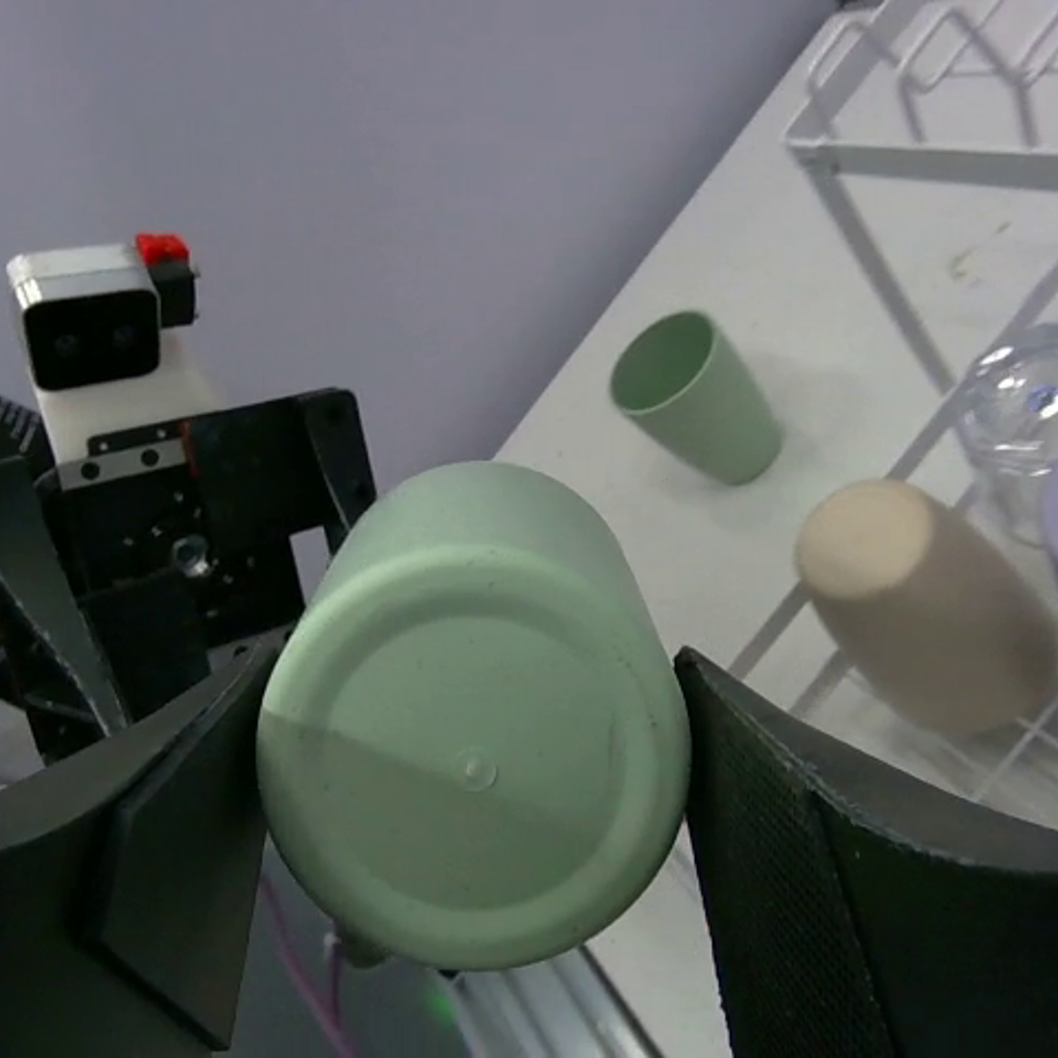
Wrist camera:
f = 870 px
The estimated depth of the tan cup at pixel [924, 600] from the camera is 12 inches.
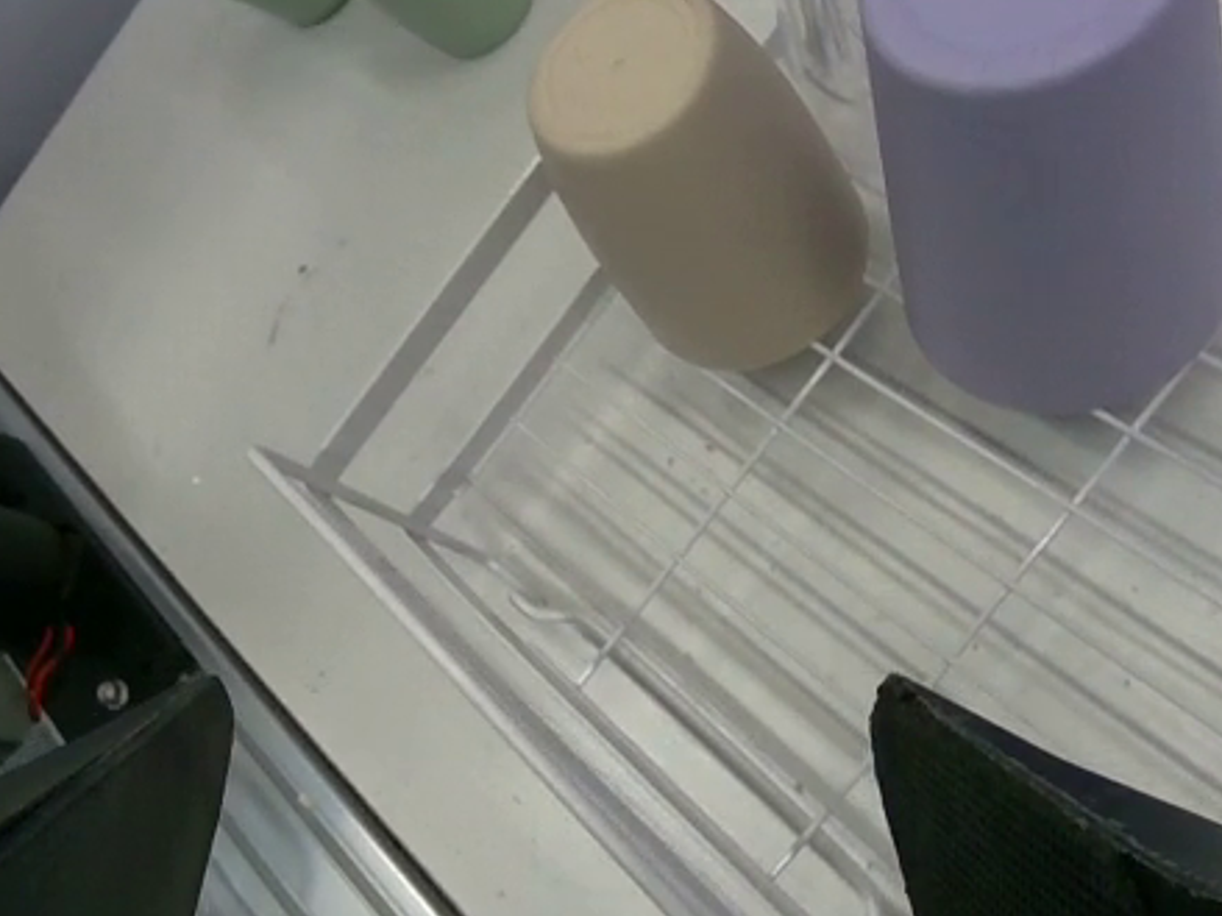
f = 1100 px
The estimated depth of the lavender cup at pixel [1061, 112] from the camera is 8 inches.
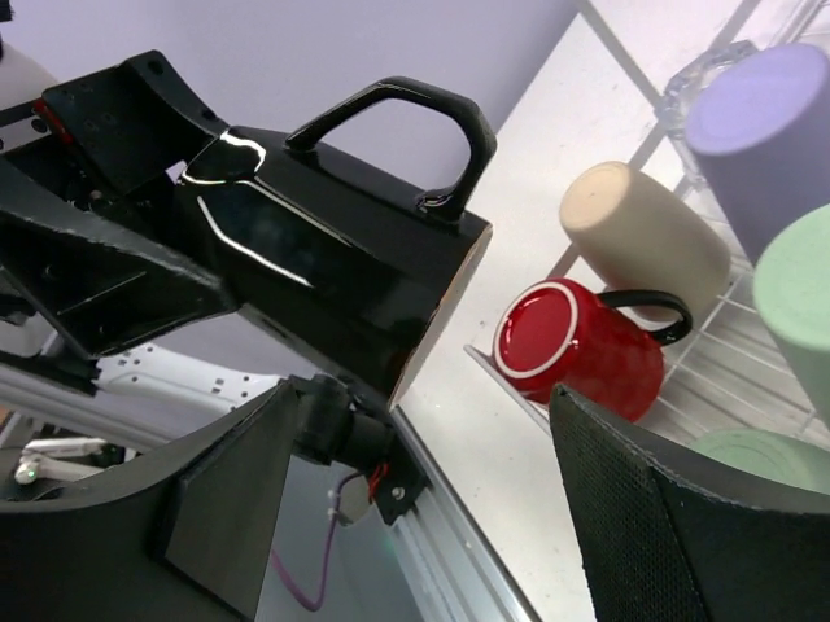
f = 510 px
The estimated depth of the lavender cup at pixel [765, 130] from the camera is 8 inches.
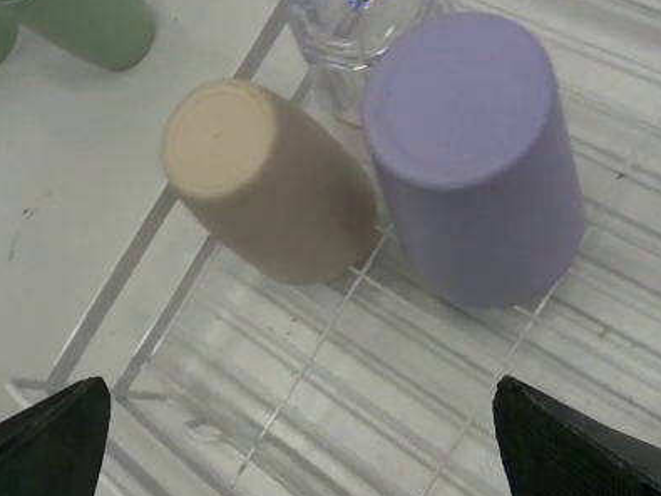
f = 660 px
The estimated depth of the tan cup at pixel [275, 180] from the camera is 10 inches.
